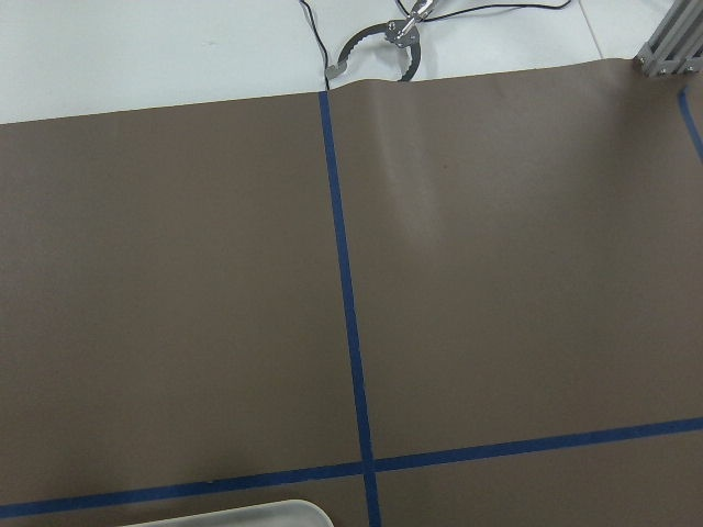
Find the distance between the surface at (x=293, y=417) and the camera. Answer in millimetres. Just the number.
447
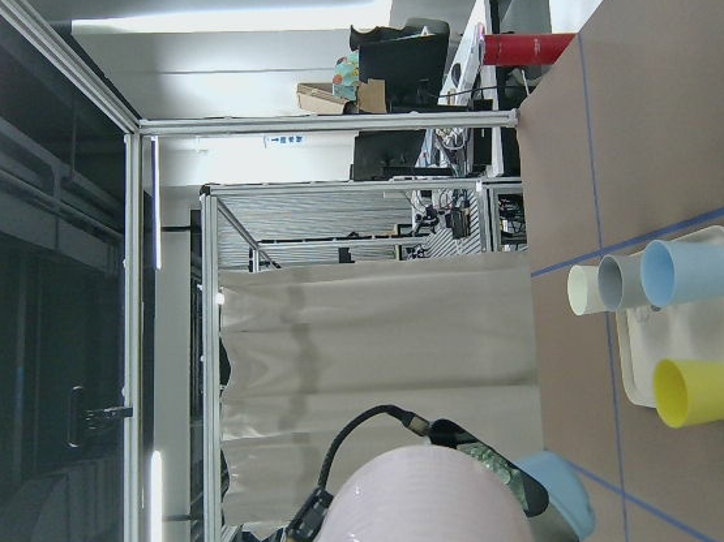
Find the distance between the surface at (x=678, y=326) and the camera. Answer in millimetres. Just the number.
791
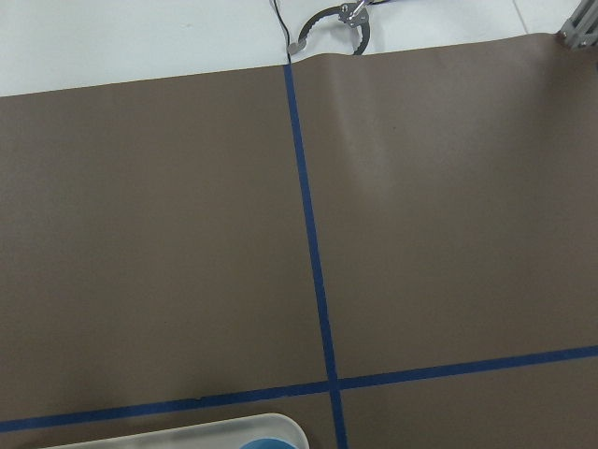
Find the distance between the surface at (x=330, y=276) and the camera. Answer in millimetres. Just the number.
466
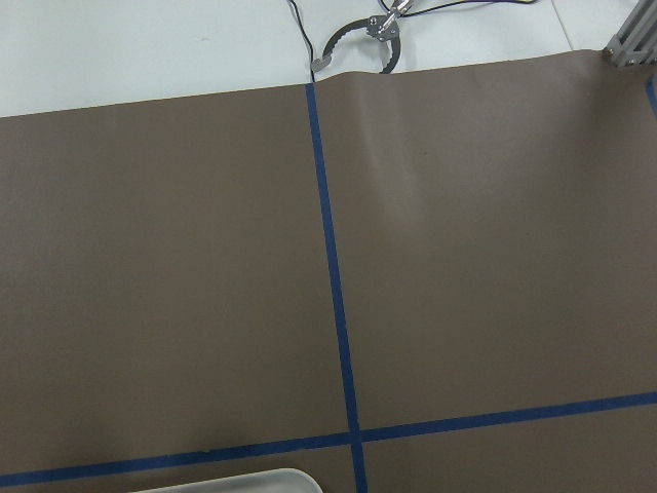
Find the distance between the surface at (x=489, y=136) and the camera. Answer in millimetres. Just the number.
543
